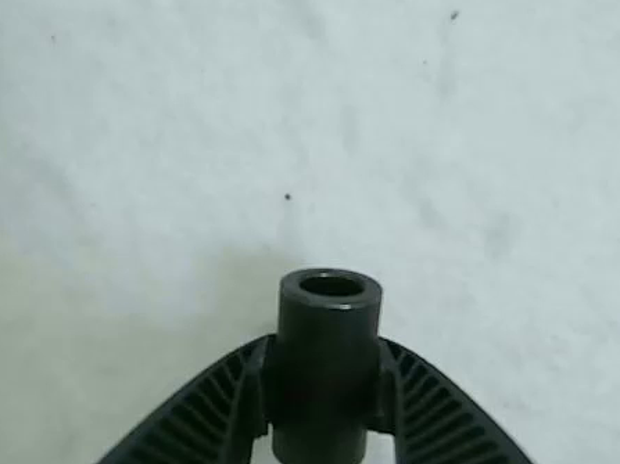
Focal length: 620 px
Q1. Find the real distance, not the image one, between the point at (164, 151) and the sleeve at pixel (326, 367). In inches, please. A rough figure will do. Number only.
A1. 2

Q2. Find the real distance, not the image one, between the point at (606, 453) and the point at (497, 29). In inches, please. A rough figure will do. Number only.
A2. 4

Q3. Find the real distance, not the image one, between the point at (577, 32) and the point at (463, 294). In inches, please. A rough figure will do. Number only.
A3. 2

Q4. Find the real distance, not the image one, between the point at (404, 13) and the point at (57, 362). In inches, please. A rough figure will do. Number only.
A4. 4

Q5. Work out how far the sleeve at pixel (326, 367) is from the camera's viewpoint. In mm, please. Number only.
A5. 113

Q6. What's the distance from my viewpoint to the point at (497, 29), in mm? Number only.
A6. 131

